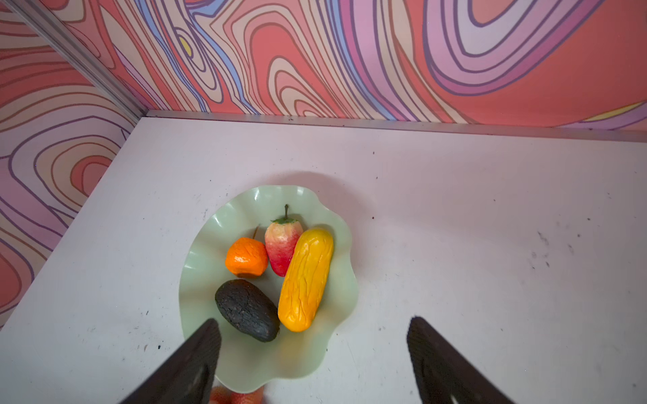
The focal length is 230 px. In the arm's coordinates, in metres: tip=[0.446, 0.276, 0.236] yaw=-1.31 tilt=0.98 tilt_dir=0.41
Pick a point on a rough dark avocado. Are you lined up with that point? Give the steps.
Rough dark avocado: at (248, 309)
Spot straight below the gripper: (347, 331)
Offset right in the picture ~ -0.115 m
Offset up in the picture ~ 0.023 m
Picture right, in the arm's axes = (cos(yaw), sin(yaw)) = (cos(-1.31), sin(-1.31)) = (0.258, -0.966)
Picture up, in the arm's axes = (-sin(yaw), cos(yaw)) = (0.966, 0.258)
Move = offset right * picture right + offset up * picture up = -0.115 * (0.258, -0.966) + 0.023 * (0.966, 0.258) = (-0.007, 0.117) m
Goal = tip + move = (0.446, 0.276) + (-0.007, 0.117) = (0.439, 0.393) m
Length of the move = sqrt((-0.007)**2 + 0.117**2) = 0.117 m
Lined up (within 0.02 m)? 0.117 >= 0.02, so no
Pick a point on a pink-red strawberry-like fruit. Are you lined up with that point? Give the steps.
Pink-red strawberry-like fruit: at (284, 232)
Spot straight below the gripper: (347, 331)
Offset right in the picture ~ -0.072 m
Offset up in the picture ~ 0.110 m
Picture right, in the arm's axes = (cos(yaw), sin(yaw)) = (cos(-1.31), sin(-1.31)) = (0.258, -0.966)
Picture up, in the arm's axes = (-sin(yaw), cos(yaw)) = (0.966, 0.258)
Move = offset right * picture right + offset up * picture up = -0.072 * (0.258, -0.966) + 0.110 * (0.966, 0.258) = (0.088, 0.098) m
Goal = tip + move = (0.446, 0.276) + (0.088, 0.098) = (0.534, 0.374) m
Length of the move = sqrt(0.088**2 + 0.098**2) = 0.132 m
Lined up (within 0.02 m)? 0.132 >= 0.02, so no
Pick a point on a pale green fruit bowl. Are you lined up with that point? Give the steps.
Pale green fruit bowl: at (252, 362)
Spot straight below the gripper: (347, 331)
Offset right in the picture ~ -0.106 m
Offset up in the picture ~ -0.029 m
Picture right, in the arm's axes = (cos(yaw), sin(yaw)) = (cos(-1.31), sin(-1.31)) = (0.258, -0.966)
Picture up, in the arm's axes = (-sin(yaw), cos(yaw)) = (0.966, 0.258)
Move = offset right * picture right + offset up * picture up = -0.106 * (0.258, -0.966) + (-0.029) * (0.966, 0.258) = (-0.055, 0.095) m
Goal = tip + move = (0.446, 0.276) + (-0.055, 0.095) = (0.391, 0.371) m
Length of the move = sqrt((-0.055)**2 + 0.095**2) = 0.110 m
Lined up (within 0.02 m)? 0.110 >= 0.02, so no
